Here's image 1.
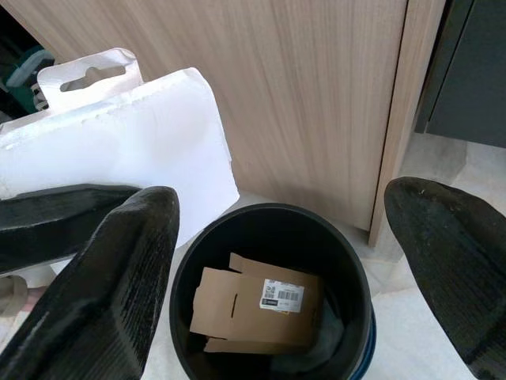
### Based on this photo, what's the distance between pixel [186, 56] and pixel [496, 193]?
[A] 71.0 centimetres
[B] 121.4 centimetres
[A] 71.0 centimetres

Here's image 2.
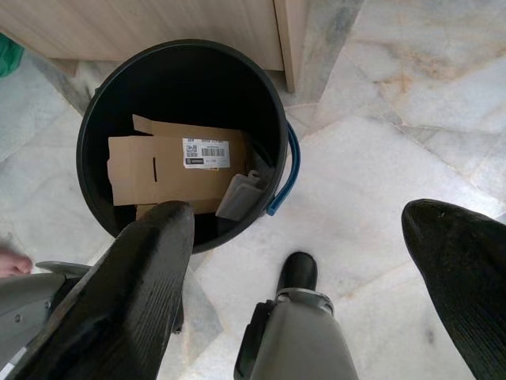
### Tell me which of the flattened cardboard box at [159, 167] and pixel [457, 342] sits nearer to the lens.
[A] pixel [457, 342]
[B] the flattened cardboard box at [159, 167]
[A] pixel [457, 342]

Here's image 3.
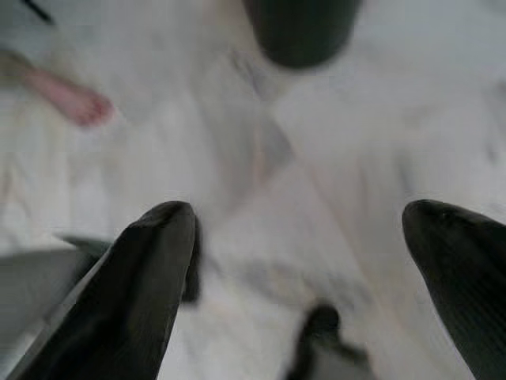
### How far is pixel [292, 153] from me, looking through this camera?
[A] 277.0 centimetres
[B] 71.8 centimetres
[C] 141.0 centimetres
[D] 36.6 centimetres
[B] 71.8 centimetres

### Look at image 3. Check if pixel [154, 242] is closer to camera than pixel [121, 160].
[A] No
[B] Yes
[B] Yes

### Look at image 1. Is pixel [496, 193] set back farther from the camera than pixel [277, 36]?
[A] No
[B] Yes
[B] Yes

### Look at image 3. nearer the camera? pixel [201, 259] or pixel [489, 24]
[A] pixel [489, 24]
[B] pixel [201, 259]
[B] pixel [201, 259]

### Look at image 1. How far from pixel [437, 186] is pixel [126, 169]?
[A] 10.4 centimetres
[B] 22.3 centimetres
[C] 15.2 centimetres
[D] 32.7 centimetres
[A] 10.4 centimetres

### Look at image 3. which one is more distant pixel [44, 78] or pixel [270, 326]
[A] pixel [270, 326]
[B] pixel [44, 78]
[B] pixel [44, 78]

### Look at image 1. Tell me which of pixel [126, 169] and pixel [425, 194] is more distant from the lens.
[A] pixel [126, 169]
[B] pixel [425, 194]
[A] pixel [126, 169]

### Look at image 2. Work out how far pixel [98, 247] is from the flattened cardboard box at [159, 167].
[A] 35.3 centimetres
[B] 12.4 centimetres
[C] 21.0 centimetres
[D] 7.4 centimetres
[A] 35.3 centimetres

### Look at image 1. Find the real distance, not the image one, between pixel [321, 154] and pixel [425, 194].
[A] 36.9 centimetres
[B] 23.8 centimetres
[A] 36.9 centimetres

